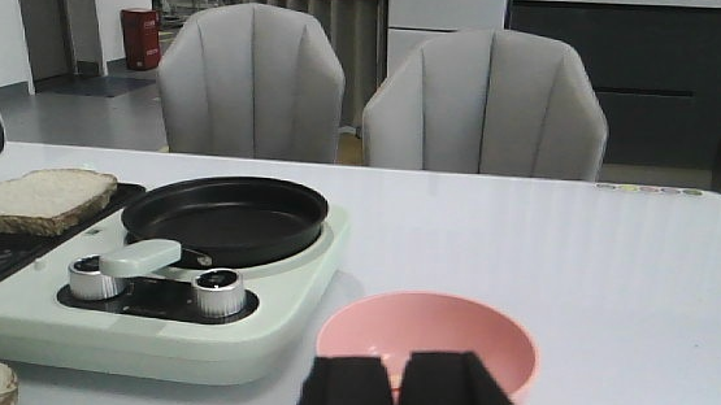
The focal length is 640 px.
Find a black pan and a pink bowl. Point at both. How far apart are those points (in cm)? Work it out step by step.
Black pan: pixel (230, 222), depth ~ 55.8 cm
Pink bowl: pixel (391, 326), depth ~ 42.9 cm
Gap in the image plane ~ 15.5 cm
Depth gap = 55.8 - 42.9 = 12.9 cm
Total distance = sqrt(gap in the image plane**2 + depth gap**2) = sqrt(15.5**2 + 12.9**2) = 20.2 cm
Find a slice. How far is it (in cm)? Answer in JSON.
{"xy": [44, 203], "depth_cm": 54.4}
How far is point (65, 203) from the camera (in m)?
0.543
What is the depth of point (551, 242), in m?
0.693
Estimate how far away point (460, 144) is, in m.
1.348
